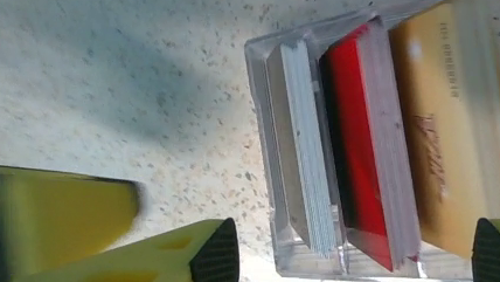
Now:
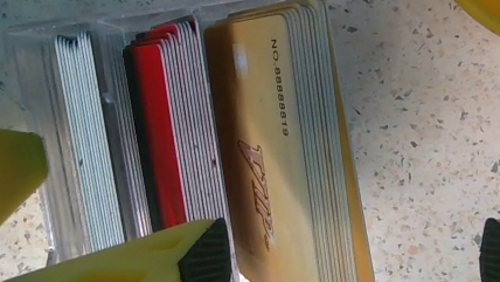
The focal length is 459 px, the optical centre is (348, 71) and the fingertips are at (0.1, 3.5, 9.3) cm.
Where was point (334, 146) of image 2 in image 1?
[497, 105]
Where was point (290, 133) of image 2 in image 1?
[459, 95]
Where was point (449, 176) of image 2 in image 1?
out of view
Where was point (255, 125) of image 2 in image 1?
[427, 99]
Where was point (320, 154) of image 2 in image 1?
[485, 111]
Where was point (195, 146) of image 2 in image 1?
[383, 113]
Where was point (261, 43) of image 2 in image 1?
[431, 31]
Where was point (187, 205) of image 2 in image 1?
[378, 160]
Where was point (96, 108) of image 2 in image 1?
[309, 92]
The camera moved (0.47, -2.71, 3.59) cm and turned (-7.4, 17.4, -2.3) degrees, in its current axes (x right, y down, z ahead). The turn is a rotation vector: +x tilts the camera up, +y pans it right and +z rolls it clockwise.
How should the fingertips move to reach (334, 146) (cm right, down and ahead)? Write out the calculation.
In image 1: (497, 105)
Lens distortion: small
With the camera's turn undone = (497, 105) rotated by (7.4, -17.4, 2.3) degrees = (352, 48)
Parallax in y = 48 − 146 = -98 px
Pixels from centre = 48 − 71 = -23 px
Depth = (focal length × move down − pixels from centre × move ahead) / parallax = (459 × (-2.71) − (-23) × 3.59) / (-98) = (-1243.89 − (-82.57)) / (-98) = -1161.32 / (-98) = 11.9 cm
Right of the camera = (x − centre x) × depth / focal length = (334 − 348) × 11.9 / 459 = -0.4 cm
Down from the camera = (y − centre y) × depth / focal length = (146 − 71) × 11.9 / 459 = 1.9 cm
From the fingertips = (right, down, depth) − fingertips = (-0.4, 1.9, 11.9) − (0.1, 3.5, 9.3) = (-0.5, -1.6, 2.6) cm
Between the fingers? no
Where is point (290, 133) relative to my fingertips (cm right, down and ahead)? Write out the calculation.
In image 1: (459, 95)
Lens distortion: small
With the camera's turn undone = (459, 95) rotated by (7.4, -17.4, 2.3) degrees = (318, 37)
Parallax in y = 37 − 133 = -96 px
Pixels from centre = 37 − 71 = -34 px
Depth = (focal length × move down − pixels from centre × move ahead) / parallax = (459 × (-2.71) − (-34) × 3.59) / (-96) = (-1243.89 − (-122.06)) / (-96) = -1121.83 / (-96) = 11.7 cm
Right of the camera = (x − centre x) × depth / focal length = (290 − 348) × 11.7 / 459 = -1.5 cm
Down from the camera = (y − centre y) × depth / focal length = (133 − 71) × 11.7 / 459 = 1.6 cm
From the fingertips = (right, down, depth) − fingertips = (-1.5, 1.6, 11.7) − (0.1, 3.5, 9.3) = (-1.6, -1.9, 2.4) cm
Between the fingers? no
